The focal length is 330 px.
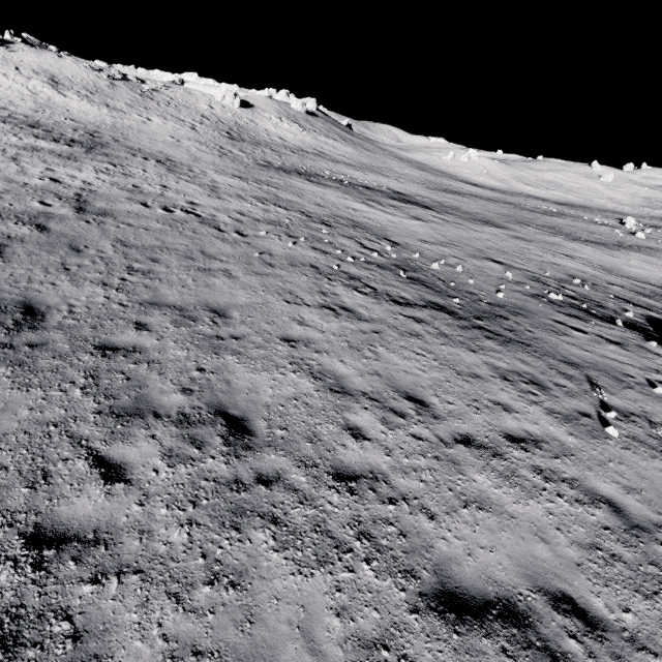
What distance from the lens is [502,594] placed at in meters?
4.66

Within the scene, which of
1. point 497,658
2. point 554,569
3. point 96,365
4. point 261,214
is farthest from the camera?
point 261,214

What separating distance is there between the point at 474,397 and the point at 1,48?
203 ft

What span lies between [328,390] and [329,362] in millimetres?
1040

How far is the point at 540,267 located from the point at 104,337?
2310cm

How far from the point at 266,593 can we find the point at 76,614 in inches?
80.7

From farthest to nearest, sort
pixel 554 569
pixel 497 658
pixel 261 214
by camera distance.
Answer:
pixel 261 214
pixel 554 569
pixel 497 658

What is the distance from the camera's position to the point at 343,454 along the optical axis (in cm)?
612

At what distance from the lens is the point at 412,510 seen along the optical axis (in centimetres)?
546

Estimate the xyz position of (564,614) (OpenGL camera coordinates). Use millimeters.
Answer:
(3234, -3937, -4590)

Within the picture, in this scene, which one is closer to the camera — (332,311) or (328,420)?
(328,420)

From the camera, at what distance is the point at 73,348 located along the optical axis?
7098mm

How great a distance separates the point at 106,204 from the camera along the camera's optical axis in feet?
49.0

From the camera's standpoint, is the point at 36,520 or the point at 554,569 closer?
the point at 36,520

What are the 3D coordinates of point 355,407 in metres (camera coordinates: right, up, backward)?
(0.53, -1.66, -7.22)

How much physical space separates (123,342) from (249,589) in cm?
585

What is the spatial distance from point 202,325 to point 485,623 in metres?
8.01

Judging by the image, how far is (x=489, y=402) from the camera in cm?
821

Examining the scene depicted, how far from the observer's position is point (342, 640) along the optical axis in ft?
12.7

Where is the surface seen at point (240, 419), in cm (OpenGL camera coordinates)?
(-173, -169, -633)

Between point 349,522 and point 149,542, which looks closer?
point 149,542

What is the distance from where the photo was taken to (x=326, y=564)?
4527 mm

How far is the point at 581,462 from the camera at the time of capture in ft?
23.2
